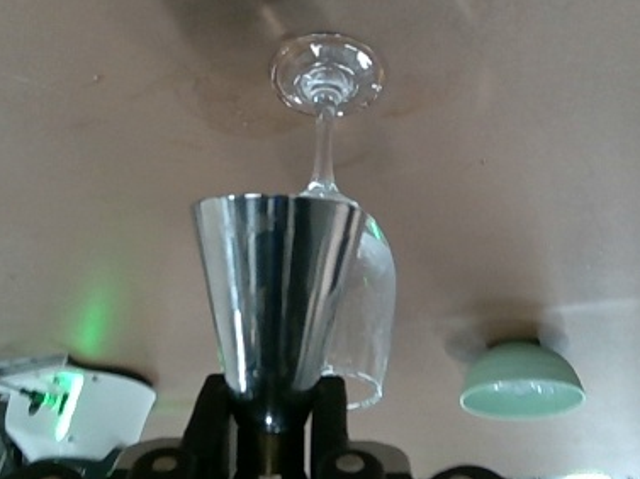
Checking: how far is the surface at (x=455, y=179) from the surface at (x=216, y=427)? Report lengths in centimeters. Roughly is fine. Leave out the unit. 38
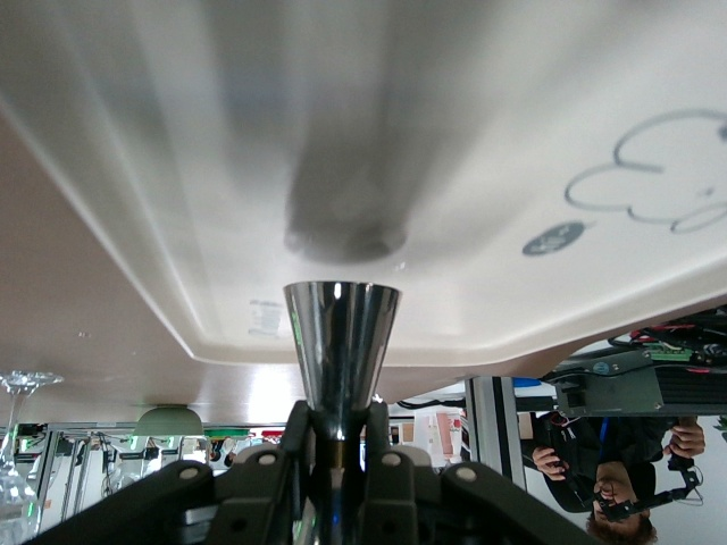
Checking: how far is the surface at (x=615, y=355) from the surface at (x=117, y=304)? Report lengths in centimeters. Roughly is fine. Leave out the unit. 39
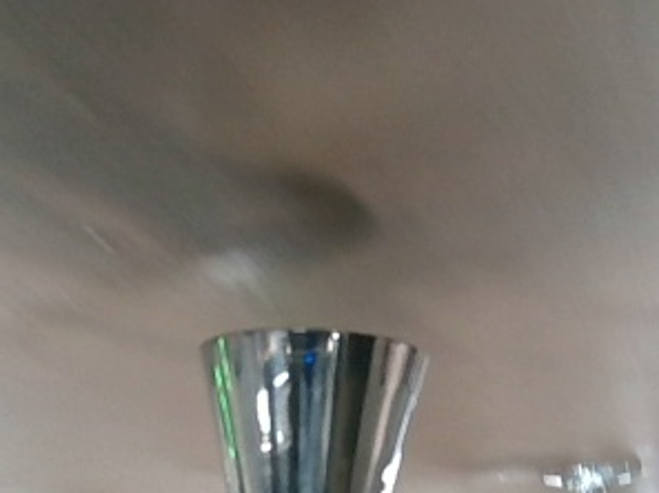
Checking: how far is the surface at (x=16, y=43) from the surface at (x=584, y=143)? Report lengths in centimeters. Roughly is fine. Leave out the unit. 8
